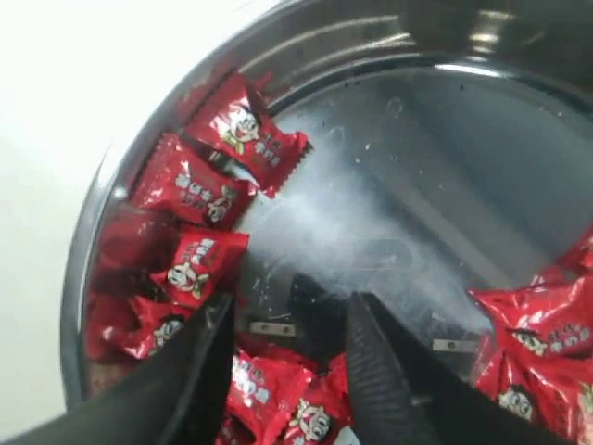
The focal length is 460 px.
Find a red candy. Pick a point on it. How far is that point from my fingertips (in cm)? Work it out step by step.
Where the fingertips would meet: pixel (293, 323), depth ~ 12.0 cm
Red candy: pixel (180, 184), depth ~ 16.3 cm
Forward = object depth - fingertip depth = 16.3 - 12.0 = 4.3 cm
Right of the fingertips ~ -4.0 cm
Down from the fingertips ~ -3.8 cm
Straight-line distance = sqrt(forward**2 + right**2 + down**2) = sqrt(4.3**2 + (-4.0)**2 + (-3.8)**2) = 7.0 cm
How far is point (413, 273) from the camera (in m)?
0.17
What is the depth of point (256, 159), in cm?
16.8
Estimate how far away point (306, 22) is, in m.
0.15
